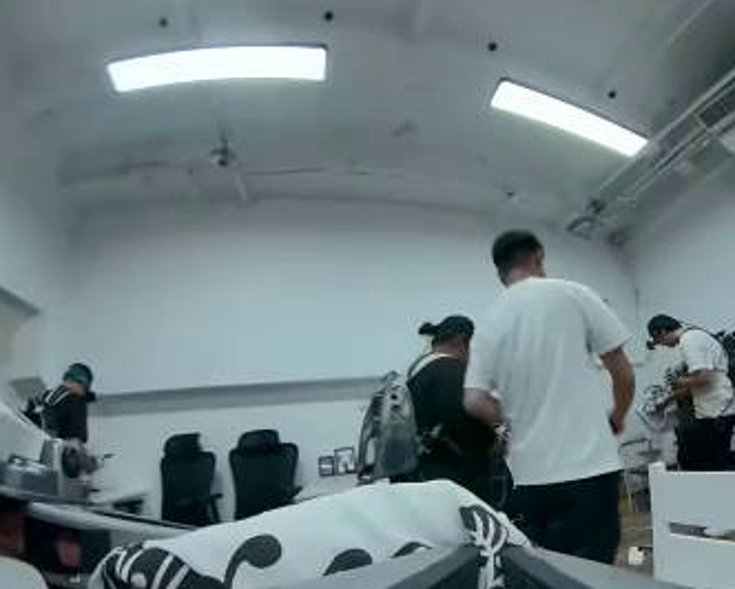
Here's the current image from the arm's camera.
Check if the spot at pixel (x=435, y=461) is closer to camera than the spot at pixel (x=654, y=213). Return a boolean. Answer: true
For my depth test, please say which of the spot at pixel (x=384, y=211) and the spot at pixel (x=357, y=331) is the farther object. Answer: the spot at pixel (x=384, y=211)
From the camera's point of view, which is nearer: the spot at pixel (x=528, y=151) or the spot at pixel (x=530, y=448)? Answer: the spot at pixel (x=530, y=448)
Please tell me the depth of the spot at pixel (x=543, y=193) as seen from the camera. Use m. Answer: 3.04 metres
How far is the spot at pixel (x=543, y=193) to the spot at pixel (x=528, y=151) (m)? Answer: 0.47 metres
I'm wondering how far the spot at pixel (x=530, y=448) is from the spot at pixel (x=384, y=211). Use m. Answer: 2.79 metres
